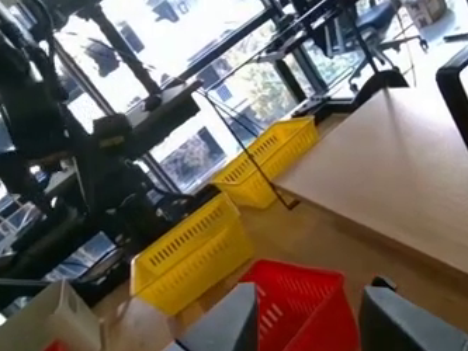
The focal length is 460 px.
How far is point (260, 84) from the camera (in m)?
3.378
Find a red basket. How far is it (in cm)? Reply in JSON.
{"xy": [308, 341], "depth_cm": 30.0}
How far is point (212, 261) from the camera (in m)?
0.534
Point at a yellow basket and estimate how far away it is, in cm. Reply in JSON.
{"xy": [201, 250], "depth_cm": 52.5}
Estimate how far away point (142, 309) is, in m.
0.610
